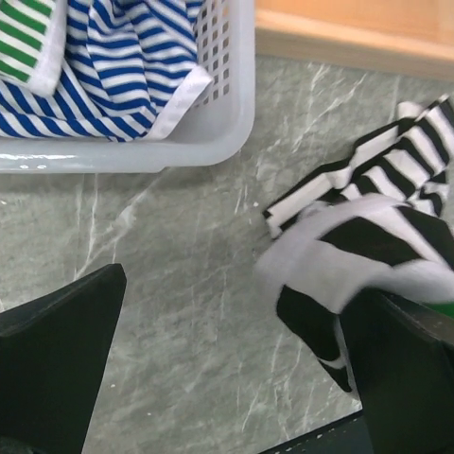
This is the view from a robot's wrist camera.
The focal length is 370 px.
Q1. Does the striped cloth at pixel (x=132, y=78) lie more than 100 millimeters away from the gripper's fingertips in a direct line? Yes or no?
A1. yes

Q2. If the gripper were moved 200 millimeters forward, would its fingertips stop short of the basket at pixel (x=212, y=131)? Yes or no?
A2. no

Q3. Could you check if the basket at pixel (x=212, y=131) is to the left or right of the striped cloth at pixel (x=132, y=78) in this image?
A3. right

